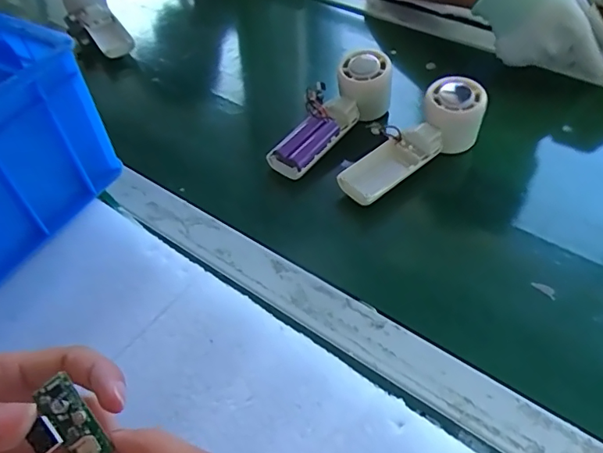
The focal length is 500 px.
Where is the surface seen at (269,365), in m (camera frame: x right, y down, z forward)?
(-0.021, 0.090, 0.323)

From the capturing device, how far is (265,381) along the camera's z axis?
1.037 feet

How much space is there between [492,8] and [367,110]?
0.182 metres

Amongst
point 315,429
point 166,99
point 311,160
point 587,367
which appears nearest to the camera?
point 315,429

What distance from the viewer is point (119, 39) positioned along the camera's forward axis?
2.210 ft

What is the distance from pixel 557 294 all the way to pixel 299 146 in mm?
261

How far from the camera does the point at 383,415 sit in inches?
11.91

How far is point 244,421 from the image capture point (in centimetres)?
30.0

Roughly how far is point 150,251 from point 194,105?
2.987 ft

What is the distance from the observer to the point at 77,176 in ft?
1.380

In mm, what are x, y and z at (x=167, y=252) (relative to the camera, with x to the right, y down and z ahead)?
(-104, 20, 388)

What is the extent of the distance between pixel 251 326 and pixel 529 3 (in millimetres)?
440

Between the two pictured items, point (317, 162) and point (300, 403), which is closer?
point (300, 403)

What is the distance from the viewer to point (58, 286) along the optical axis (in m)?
0.363

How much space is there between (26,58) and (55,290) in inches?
7.29

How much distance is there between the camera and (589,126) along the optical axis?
64.3cm

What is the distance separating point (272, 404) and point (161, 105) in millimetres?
997

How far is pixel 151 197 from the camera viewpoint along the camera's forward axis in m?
0.472

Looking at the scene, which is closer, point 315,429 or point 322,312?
point 315,429

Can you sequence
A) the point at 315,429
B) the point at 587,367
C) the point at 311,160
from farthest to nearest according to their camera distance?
the point at 311,160, the point at 587,367, the point at 315,429

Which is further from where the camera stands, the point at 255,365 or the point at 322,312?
the point at 322,312

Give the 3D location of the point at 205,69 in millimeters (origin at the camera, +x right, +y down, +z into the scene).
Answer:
(-202, -329, 1040)

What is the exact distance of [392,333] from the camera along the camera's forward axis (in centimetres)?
37.0
